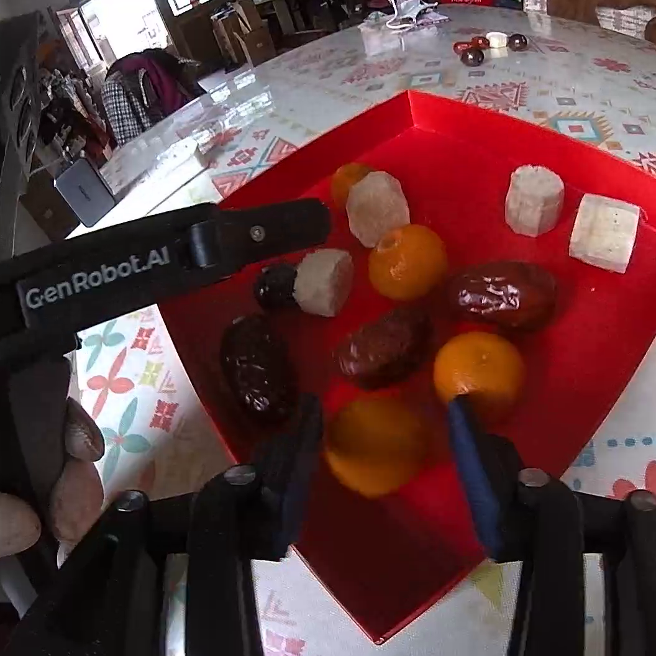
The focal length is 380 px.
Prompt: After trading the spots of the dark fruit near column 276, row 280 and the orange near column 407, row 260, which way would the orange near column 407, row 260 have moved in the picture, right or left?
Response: left

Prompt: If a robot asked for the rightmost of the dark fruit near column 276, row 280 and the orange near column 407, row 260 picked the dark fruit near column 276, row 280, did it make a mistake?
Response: yes

